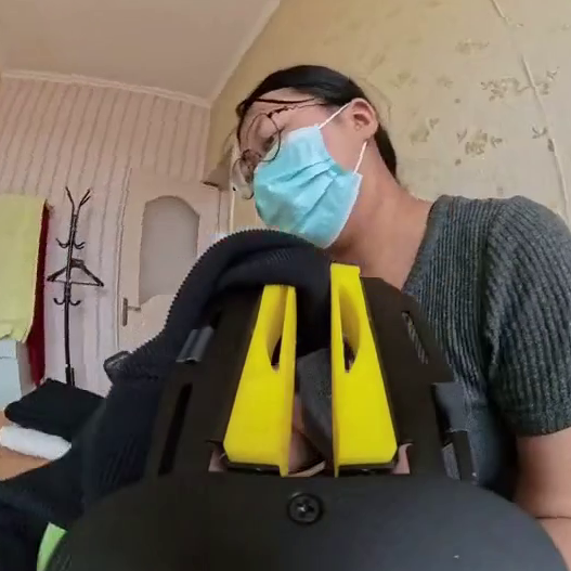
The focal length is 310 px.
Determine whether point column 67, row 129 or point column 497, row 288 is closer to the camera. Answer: The nearer one is point column 497, row 288.
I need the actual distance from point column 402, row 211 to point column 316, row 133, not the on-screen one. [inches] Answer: Roughly 5.8 inches in a straight line.
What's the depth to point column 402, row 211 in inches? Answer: Roughly 14.6 inches from the viewpoint.
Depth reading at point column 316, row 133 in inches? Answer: Close to 13.7 inches.
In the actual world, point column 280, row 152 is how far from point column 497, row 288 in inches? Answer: About 11.6 inches, straight-line.
